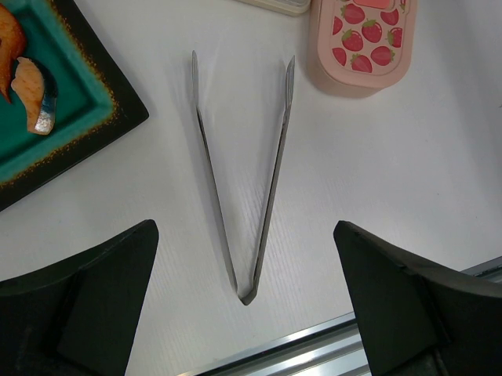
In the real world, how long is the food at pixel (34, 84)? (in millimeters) 72mm.
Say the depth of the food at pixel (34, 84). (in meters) 0.301m.
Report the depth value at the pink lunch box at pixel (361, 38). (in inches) 12.5in.
